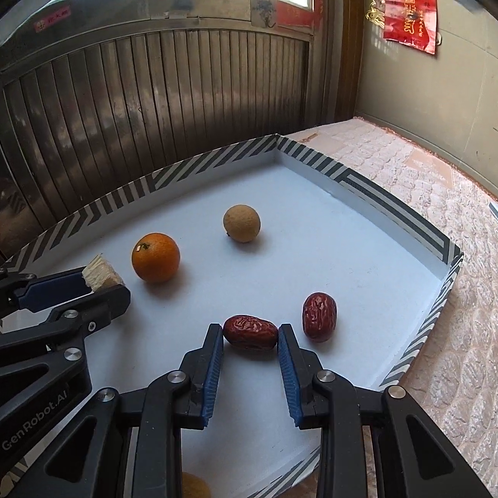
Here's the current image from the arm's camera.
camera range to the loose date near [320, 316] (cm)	11.9
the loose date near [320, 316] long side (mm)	27
